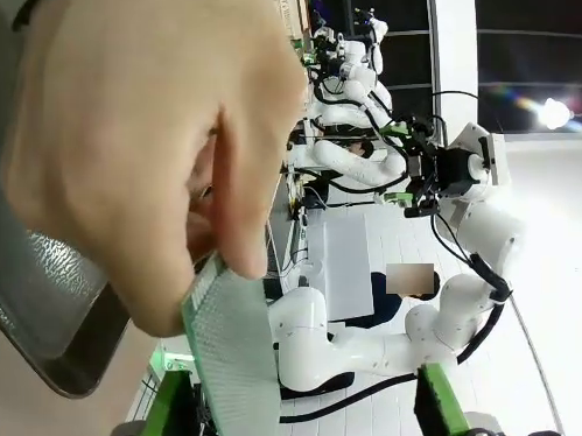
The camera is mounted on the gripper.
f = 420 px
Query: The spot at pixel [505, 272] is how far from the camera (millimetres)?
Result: 638 millimetres.
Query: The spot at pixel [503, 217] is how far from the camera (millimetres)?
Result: 654 millimetres.
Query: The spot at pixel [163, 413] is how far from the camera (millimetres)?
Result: 110 millimetres.
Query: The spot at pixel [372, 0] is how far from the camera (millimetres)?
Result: 4952 millimetres.
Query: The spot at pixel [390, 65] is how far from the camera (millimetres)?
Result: 5381 millimetres.
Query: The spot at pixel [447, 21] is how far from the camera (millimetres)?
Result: 4813 millimetres.
